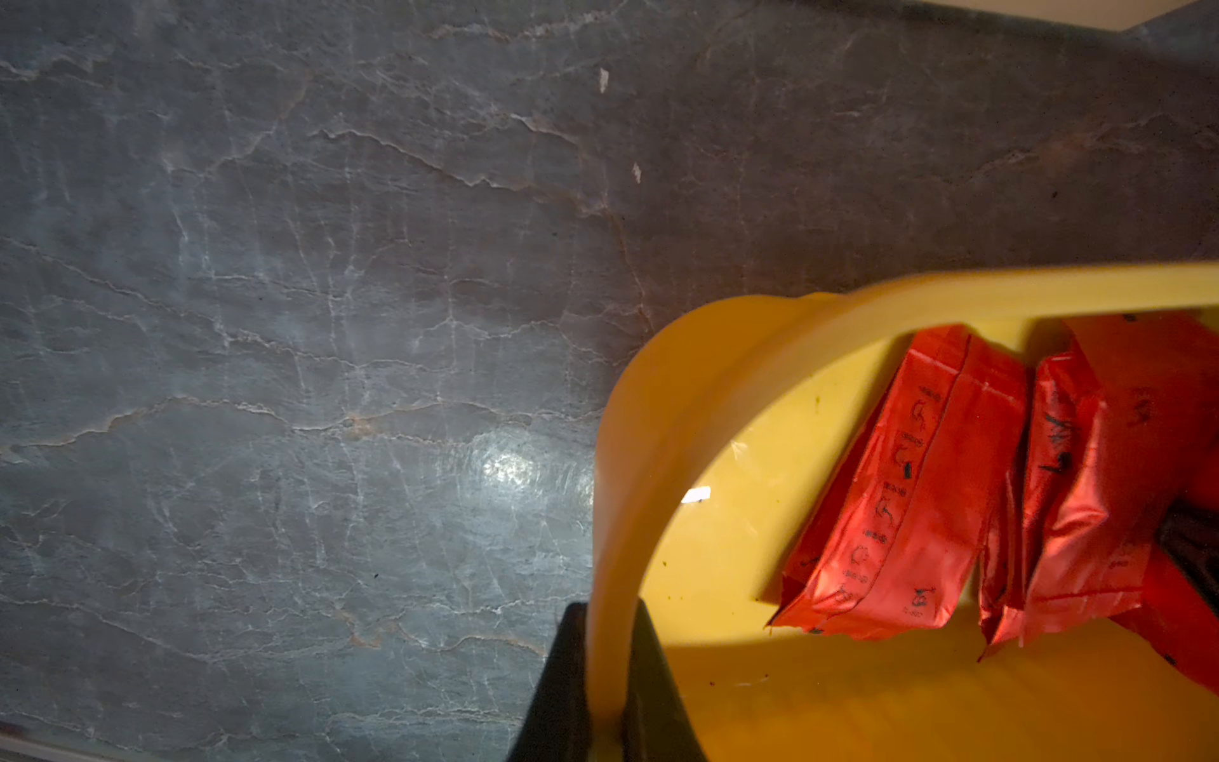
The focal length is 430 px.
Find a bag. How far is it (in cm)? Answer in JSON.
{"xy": [878, 567], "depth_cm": 13.2}
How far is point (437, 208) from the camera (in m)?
0.149
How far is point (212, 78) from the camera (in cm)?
14.1
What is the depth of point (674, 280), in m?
0.154
